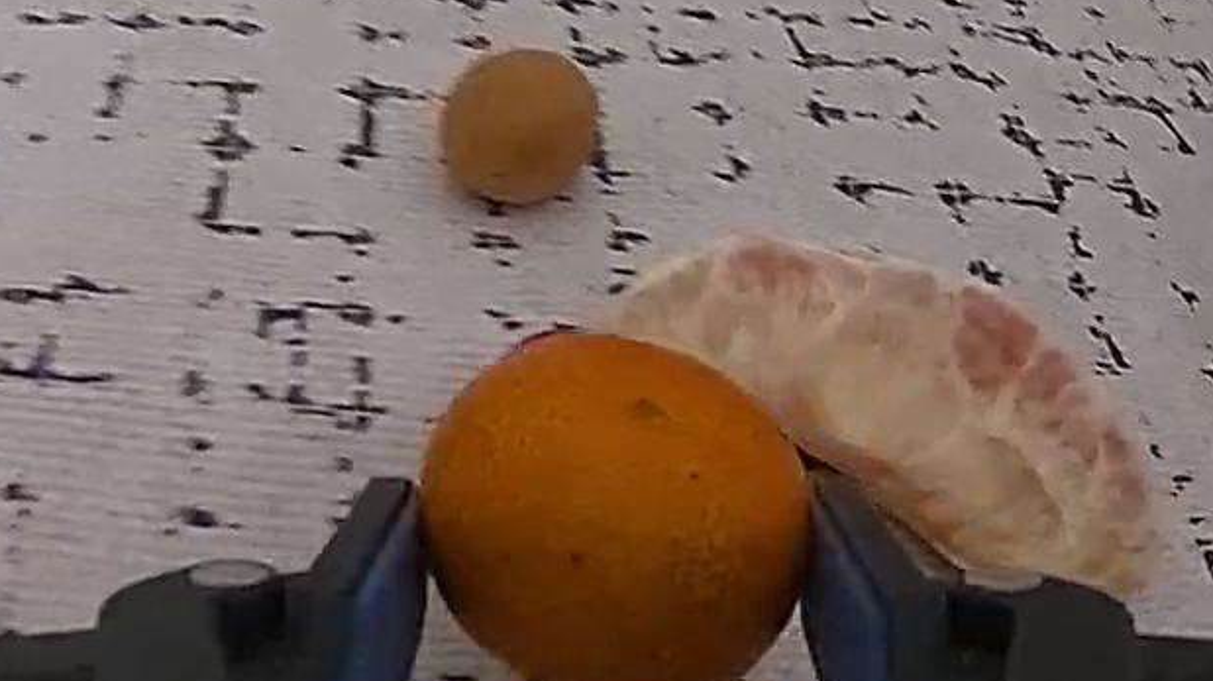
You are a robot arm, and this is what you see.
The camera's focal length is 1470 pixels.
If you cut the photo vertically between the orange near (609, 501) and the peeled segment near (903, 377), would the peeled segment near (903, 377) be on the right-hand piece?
yes
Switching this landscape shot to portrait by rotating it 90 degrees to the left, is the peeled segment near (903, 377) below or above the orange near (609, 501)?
above
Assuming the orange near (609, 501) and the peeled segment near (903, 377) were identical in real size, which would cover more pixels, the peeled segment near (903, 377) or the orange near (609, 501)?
the orange
